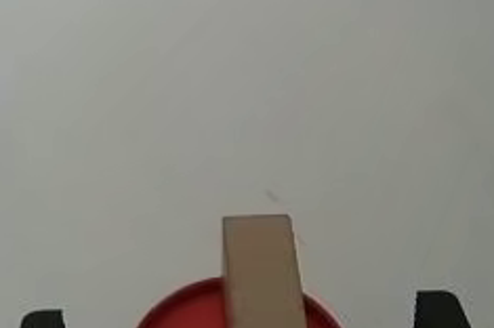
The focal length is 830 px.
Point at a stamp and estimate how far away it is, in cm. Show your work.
Location: (265, 326)
Opposite edges: (227, 325), (305, 319)
Size in pixels = sqrt((305 - 227)**2 + (325 - 319)**2) = 78 px
Real size ~ 2.0 cm
Depth = focal length * real size / size in pixels = 830 * 2.0 / 78 = 21.3 cm
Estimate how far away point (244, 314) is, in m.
0.211
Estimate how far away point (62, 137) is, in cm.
30.3
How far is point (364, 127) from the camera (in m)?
0.306
